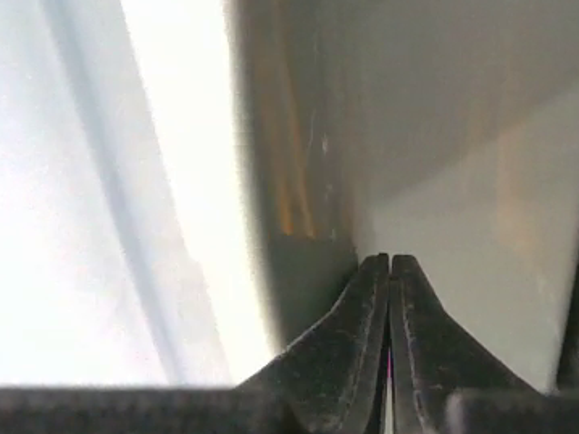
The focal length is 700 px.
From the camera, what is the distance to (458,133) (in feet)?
0.606

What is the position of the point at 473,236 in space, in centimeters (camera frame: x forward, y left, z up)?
(21.2, -5.7, -0.6)

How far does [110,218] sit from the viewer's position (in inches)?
7.57

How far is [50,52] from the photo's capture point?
16.4 cm

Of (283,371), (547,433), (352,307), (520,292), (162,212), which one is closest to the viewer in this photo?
(547,433)

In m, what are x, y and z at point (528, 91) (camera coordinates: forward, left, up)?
(0.188, -0.067, 0.035)

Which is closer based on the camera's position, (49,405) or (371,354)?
(49,405)

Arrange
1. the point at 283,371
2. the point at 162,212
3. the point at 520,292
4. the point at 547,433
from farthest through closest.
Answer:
the point at 520,292 → the point at 162,212 → the point at 283,371 → the point at 547,433

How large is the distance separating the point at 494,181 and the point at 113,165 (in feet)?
0.348

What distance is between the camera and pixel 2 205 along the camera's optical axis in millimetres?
192

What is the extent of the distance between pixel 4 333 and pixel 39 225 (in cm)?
4.4

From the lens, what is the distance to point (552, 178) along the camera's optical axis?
0.215 meters

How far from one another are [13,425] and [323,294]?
0.337ft

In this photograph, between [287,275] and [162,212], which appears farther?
[162,212]

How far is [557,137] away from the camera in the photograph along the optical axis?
0.205m

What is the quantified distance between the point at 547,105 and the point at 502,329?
3.69 inches

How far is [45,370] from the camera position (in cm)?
22.7

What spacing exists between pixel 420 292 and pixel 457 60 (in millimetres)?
79

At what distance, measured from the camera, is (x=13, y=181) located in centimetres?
18.7

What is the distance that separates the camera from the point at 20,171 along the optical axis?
0.607 feet

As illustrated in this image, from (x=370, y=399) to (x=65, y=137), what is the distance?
125mm

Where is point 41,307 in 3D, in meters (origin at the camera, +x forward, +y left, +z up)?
(0.213, 0.069, -0.025)

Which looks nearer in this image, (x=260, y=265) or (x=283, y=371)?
(x=283, y=371)
